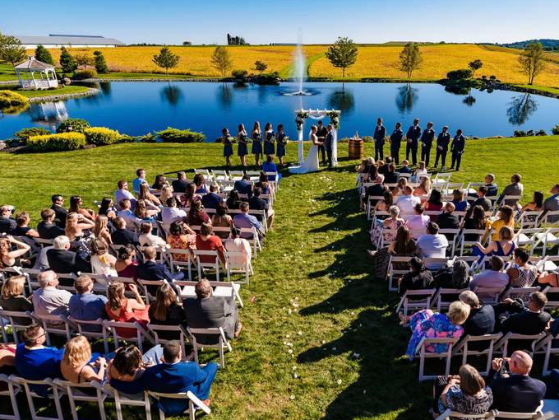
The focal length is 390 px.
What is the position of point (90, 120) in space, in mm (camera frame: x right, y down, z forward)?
(-16447, -7809, 35724)

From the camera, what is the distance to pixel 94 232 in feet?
27.7

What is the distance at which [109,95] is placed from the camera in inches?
2171

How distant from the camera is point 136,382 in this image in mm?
4623

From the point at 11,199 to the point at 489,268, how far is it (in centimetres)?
1401

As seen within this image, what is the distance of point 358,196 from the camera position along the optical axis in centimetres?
1262

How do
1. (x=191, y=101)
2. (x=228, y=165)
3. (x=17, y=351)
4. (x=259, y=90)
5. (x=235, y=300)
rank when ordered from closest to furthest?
(x=17, y=351), (x=235, y=300), (x=228, y=165), (x=191, y=101), (x=259, y=90)

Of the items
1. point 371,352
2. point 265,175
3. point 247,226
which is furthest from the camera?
point 265,175

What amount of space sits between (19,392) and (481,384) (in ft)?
19.4

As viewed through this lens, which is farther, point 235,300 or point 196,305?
point 235,300

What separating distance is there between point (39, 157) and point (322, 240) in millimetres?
15787

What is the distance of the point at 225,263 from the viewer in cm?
778

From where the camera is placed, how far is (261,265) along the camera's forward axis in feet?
28.8

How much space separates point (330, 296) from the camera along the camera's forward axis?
7.53 meters

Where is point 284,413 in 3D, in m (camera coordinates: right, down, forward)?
(0.07, 2.64, 5.04)

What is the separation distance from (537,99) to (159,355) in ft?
184

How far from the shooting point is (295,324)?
6.78m

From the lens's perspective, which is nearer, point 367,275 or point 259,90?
point 367,275

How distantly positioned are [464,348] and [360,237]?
492 cm

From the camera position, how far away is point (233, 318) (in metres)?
6.30

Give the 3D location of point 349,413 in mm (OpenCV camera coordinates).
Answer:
(916, 2638, 4974)

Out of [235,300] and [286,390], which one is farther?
[235,300]

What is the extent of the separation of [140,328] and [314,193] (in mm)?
8415
